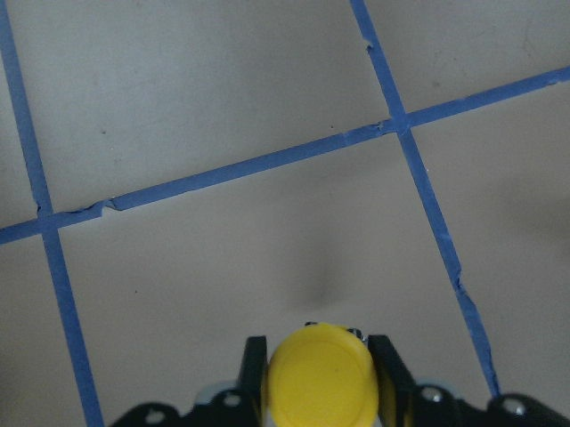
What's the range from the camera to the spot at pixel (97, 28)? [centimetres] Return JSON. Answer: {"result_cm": 28.6}
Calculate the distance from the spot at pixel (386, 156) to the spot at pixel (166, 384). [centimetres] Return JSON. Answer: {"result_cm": 20.3}
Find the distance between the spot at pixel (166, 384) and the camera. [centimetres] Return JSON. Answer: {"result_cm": 25.3}
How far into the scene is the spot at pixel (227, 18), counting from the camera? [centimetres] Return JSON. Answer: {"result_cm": 28.9}
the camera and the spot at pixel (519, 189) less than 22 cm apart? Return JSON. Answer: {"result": false}
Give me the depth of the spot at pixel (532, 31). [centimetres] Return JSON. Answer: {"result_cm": 29.3}
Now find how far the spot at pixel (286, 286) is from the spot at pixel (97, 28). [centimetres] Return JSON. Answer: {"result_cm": 22.1}
